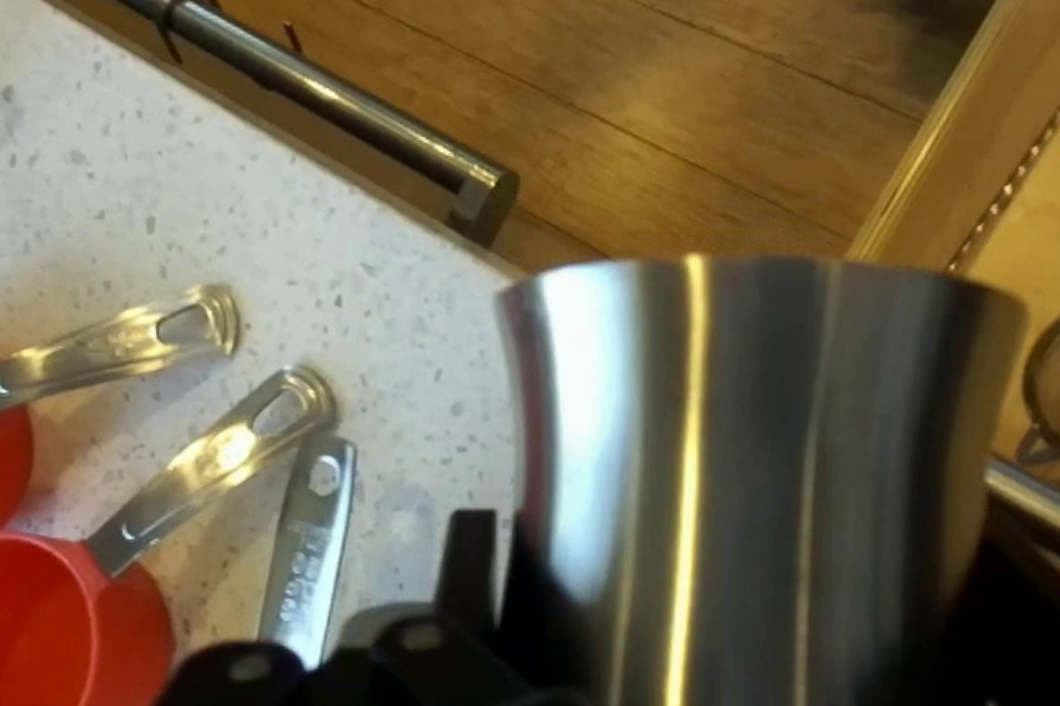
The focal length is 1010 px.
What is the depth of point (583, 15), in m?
1.182
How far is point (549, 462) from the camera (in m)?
0.131
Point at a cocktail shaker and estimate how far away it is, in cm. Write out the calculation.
Pixel: (748, 507)
Opposite edges: (518, 518), (980, 525)
Apparent size = sqrt((980 - 518)^2 + (525 - 518)^2) = 462 px
Actual size ≈ 5.9 cm
Depth = focal length * actual size / apparent size = 1010 * 5.9 / 462 = 12.9 cm
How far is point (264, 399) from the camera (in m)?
0.251
